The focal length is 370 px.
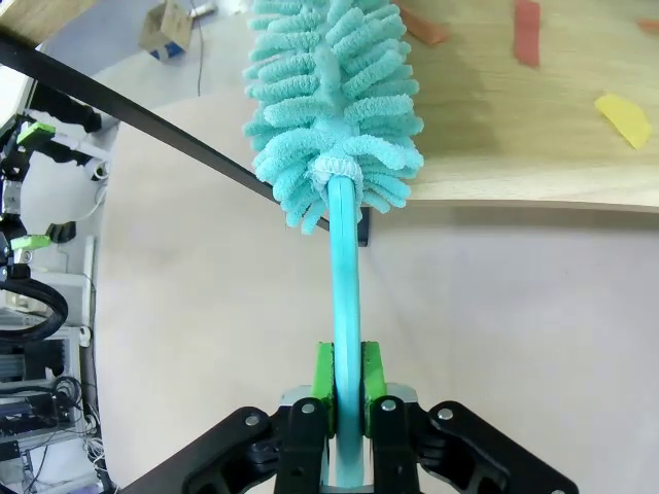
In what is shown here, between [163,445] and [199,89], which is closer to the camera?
[163,445]

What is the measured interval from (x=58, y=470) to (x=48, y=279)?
3.388ft

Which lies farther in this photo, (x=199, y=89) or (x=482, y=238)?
(x=199, y=89)

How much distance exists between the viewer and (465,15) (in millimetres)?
195

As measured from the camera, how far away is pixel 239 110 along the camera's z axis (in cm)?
43.3

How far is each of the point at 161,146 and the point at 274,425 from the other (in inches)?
18.62

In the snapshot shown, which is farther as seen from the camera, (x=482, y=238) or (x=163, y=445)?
(x=163, y=445)

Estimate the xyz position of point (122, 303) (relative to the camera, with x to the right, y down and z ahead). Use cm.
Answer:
(-29.0, 6.7, 46.5)

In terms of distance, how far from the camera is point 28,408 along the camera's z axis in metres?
1.315

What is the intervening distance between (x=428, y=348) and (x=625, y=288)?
21.0 cm

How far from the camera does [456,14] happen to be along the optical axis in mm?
197

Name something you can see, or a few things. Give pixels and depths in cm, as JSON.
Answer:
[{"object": "yellow scrap", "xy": [624, 106], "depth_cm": 15.8}]

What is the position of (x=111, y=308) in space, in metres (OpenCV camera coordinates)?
(-0.314, 0.077, 0.472)

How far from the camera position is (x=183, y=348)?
423mm

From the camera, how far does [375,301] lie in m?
0.357

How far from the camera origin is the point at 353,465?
115 mm

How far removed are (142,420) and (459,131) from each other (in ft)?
1.675

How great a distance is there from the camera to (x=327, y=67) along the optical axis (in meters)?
0.124
